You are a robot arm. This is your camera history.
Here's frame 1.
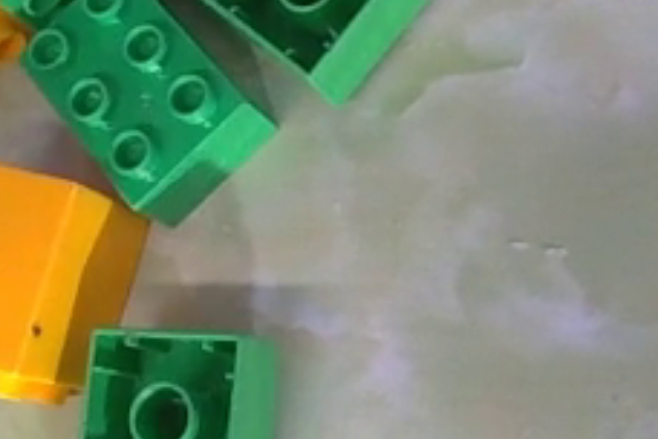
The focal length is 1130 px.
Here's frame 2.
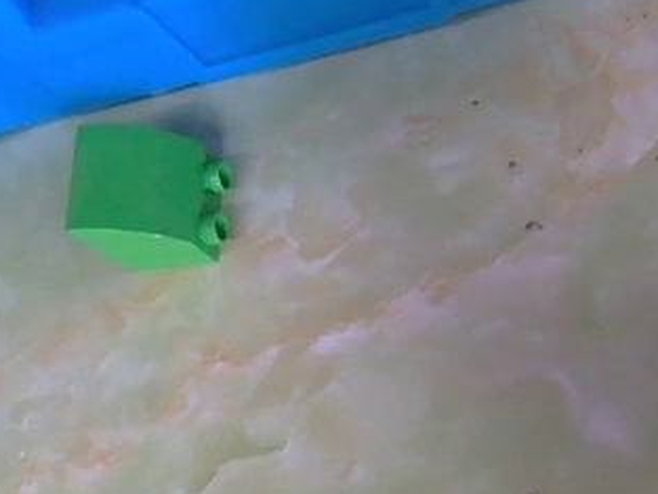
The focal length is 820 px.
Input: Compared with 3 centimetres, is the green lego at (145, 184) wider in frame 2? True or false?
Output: True
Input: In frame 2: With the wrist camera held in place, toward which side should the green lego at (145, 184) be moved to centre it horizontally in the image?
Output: Right
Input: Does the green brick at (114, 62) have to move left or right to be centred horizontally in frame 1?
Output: Right
